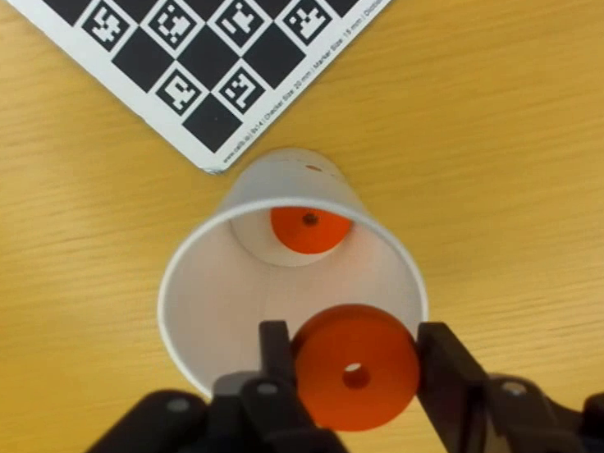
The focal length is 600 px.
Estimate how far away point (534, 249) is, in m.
0.301
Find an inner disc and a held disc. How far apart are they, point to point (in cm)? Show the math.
Inner disc: pixel (309, 231), depth ≈ 28.5 cm
Held disc: pixel (354, 373), depth ≈ 16.9 cm
Difference across the image ≈ 4.9 cm
Depth difference = 28.5 - 16.9 = 11.6 cm
Distance = √(difference across the image² + depth difference²) = √(4.9² + 11.6²) = 12.6 cm
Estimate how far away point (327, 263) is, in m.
0.300
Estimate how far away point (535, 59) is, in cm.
26.1
